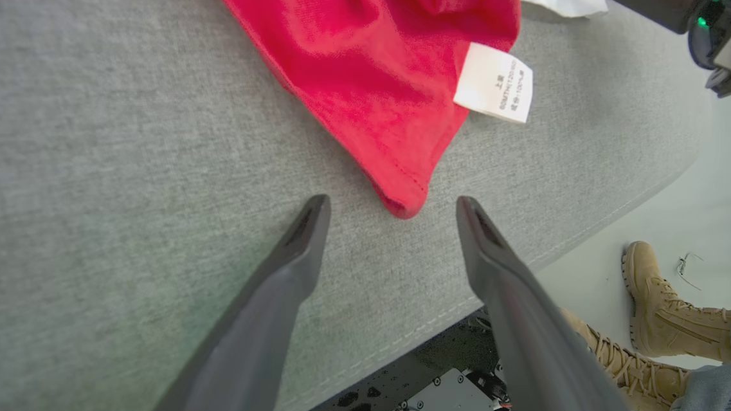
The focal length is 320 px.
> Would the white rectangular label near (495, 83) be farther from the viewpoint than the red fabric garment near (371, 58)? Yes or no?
Yes.
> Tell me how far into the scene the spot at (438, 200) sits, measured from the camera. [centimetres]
The depth is 13.3cm.
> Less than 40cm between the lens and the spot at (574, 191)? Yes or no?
Yes.
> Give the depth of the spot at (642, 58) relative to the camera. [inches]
The camera is 9.3in from the spot at (642, 58).
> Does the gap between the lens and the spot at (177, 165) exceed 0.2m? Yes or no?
No.
